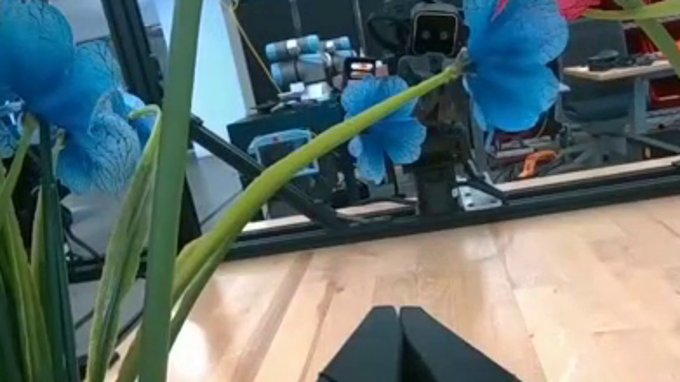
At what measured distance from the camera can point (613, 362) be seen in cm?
39.4

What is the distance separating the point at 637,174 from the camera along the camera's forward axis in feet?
2.51

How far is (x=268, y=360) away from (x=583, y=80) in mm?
3300

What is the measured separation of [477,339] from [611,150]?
3240 mm

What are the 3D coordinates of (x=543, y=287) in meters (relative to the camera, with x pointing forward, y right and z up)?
(0.532, 0.197, -0.094)

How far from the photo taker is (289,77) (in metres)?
2.91

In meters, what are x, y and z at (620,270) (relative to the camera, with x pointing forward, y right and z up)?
(0.531, 0.272, -0.077)

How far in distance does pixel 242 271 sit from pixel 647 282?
1.571 feet

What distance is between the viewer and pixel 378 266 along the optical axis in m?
0.67

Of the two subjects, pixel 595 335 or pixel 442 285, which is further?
pixel 442 285

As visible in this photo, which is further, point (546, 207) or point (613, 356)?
point (546, 207)

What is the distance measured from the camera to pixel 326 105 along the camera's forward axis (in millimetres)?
2773

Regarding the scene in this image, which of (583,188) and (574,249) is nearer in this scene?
(574,249)

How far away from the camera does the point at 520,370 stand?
40.4 centimetres

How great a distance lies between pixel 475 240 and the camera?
0.69m

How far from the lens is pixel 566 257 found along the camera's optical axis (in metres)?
0.58

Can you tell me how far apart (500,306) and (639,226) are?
23.3cm
